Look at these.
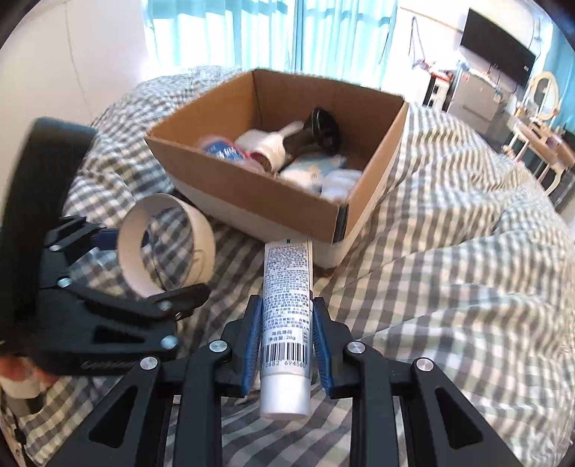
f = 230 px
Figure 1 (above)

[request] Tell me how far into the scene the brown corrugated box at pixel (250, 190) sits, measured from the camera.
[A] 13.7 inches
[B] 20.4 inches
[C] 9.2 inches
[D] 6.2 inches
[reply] D
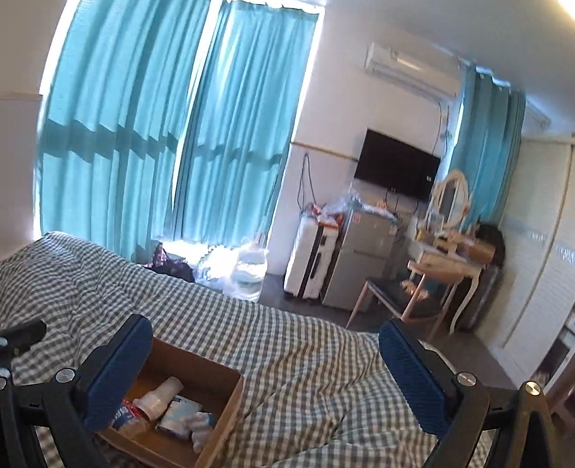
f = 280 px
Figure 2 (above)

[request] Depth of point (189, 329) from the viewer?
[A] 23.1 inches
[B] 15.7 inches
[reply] A
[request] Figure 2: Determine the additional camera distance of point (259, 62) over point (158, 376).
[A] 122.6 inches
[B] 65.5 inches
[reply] B
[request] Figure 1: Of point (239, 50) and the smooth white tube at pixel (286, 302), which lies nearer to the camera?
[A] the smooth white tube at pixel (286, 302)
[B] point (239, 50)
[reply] A
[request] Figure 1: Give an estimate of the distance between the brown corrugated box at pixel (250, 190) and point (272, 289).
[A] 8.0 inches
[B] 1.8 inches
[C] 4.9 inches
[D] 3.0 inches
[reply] D
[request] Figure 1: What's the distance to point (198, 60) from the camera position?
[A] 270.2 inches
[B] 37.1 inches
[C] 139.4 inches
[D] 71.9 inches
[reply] B
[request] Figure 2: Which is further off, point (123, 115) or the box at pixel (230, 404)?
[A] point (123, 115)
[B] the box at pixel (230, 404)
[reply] A
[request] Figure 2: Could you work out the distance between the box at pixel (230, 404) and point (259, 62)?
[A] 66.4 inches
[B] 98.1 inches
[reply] B
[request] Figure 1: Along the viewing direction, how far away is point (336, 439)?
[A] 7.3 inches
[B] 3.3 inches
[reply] B
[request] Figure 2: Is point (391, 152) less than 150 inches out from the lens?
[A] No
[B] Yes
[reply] B
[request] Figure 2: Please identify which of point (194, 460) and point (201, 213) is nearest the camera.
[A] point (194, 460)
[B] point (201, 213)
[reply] A
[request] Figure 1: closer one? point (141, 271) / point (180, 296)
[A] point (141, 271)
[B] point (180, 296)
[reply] B
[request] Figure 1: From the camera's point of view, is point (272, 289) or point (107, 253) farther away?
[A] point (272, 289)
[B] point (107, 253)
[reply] B
